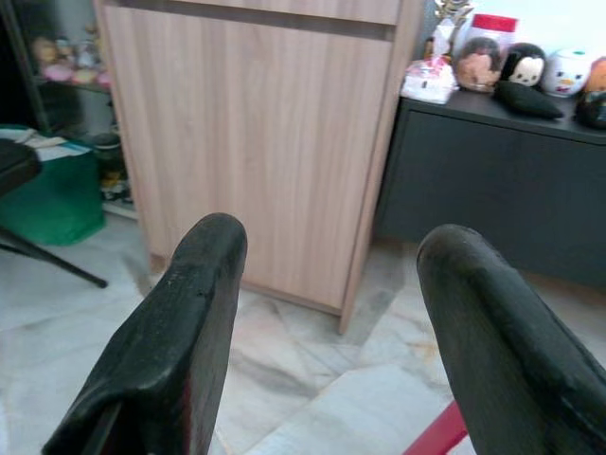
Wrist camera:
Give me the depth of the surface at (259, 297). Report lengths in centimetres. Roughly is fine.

107 cm

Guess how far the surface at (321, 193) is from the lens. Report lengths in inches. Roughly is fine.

31 in

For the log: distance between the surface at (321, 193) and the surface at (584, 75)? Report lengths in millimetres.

744 mm

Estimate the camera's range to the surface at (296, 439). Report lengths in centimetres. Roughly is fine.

76 cm

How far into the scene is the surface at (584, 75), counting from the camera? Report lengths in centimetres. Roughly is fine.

94 cm

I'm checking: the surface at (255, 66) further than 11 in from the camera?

yes

